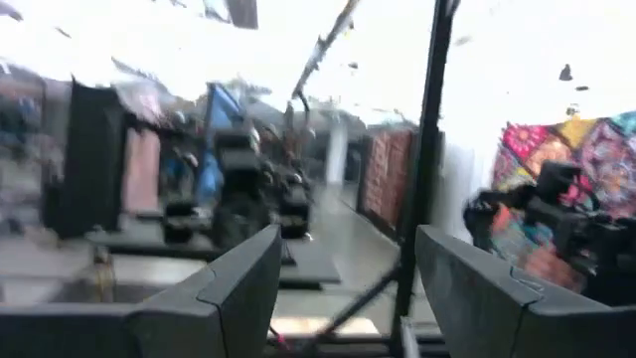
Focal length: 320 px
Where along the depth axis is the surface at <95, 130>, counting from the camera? approximately 335.3cm
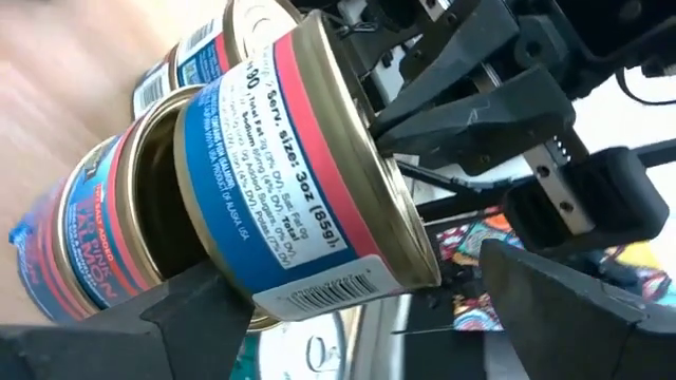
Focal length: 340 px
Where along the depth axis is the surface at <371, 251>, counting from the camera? approximately 8.0cm
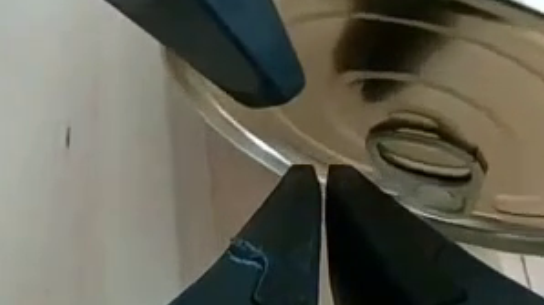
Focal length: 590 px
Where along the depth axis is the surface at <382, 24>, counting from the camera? approximately 7.2cm
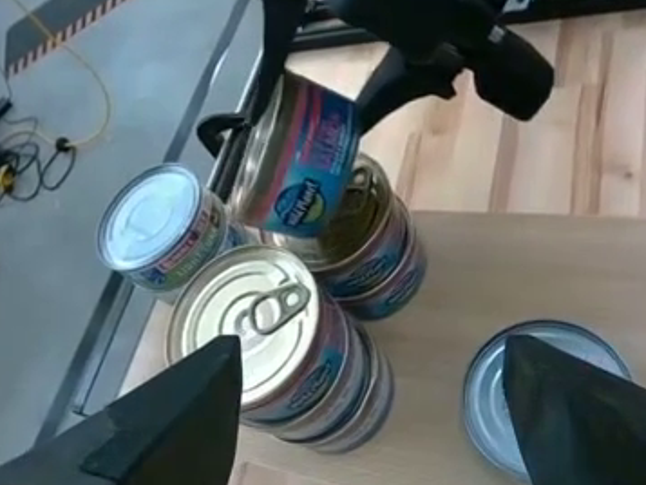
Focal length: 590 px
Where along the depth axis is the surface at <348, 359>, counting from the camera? approximately 30.3cm
